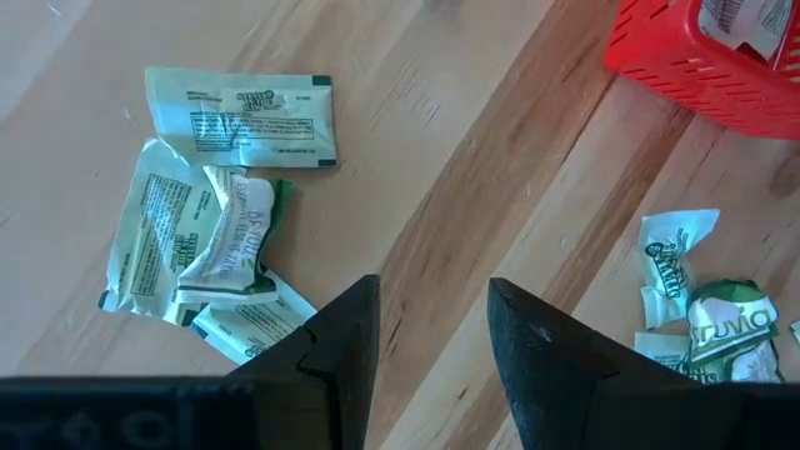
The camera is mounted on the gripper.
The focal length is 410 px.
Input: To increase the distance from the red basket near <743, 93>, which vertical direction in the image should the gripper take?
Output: down
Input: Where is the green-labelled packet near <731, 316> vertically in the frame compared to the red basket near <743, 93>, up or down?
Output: down
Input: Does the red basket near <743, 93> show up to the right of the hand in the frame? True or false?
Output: true
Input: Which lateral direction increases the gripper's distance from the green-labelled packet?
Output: left
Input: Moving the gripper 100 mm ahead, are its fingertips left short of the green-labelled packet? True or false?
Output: false
